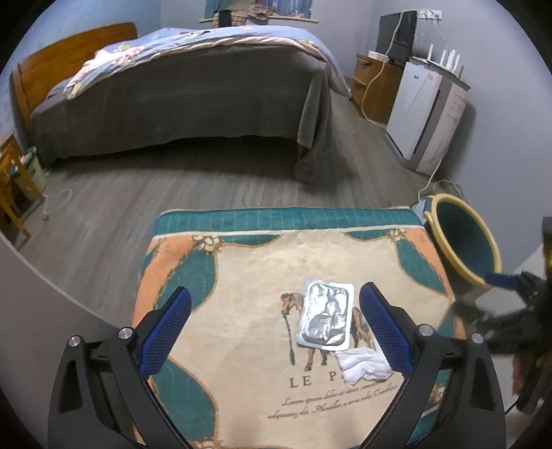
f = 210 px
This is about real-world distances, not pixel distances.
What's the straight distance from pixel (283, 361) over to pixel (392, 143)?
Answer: 130.4 cm
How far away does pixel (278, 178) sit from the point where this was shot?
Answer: 80.2 cm
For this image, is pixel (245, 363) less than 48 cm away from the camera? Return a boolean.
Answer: True
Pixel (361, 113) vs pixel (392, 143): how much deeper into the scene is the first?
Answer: 28.6 cm
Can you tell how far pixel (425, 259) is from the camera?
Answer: 31.9 cm
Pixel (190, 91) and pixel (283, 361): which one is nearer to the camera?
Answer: Pixel (283, 361)
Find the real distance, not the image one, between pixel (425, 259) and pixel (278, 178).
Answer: 60.5 cm
